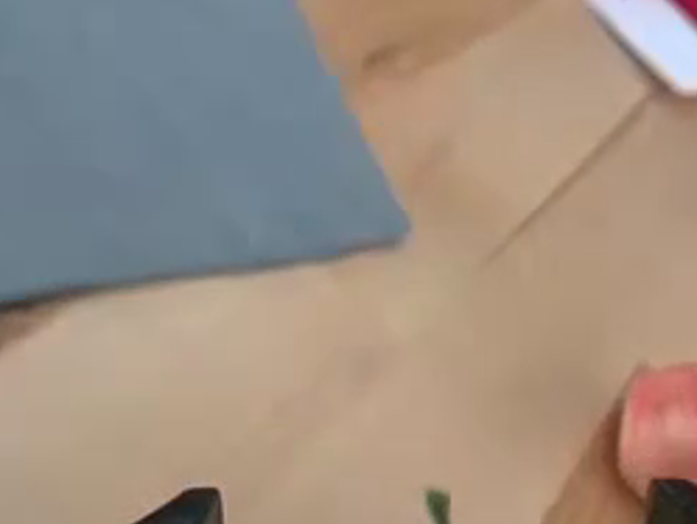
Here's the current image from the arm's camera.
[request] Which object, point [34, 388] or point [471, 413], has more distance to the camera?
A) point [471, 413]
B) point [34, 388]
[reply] A
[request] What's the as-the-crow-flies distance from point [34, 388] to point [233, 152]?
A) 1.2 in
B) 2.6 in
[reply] B
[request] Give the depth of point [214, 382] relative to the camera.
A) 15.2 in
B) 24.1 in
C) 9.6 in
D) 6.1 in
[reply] D
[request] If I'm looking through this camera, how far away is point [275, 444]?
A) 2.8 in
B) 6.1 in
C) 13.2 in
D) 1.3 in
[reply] B
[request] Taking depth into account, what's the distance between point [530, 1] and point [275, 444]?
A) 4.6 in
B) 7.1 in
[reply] B
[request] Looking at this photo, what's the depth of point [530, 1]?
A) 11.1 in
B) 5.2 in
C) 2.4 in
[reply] A
